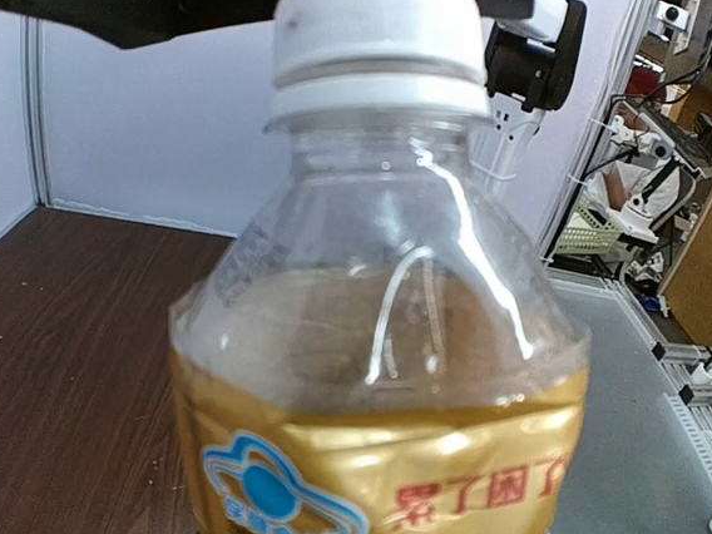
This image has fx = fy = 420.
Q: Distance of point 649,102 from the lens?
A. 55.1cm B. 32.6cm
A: A.
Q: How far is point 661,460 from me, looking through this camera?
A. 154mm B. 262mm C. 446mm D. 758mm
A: C.
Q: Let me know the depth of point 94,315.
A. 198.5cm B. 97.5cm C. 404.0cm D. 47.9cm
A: D.
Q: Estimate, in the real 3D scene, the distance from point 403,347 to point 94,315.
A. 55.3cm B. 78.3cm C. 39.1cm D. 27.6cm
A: A.
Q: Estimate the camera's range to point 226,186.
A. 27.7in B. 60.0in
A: A.
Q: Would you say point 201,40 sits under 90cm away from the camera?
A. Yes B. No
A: A.
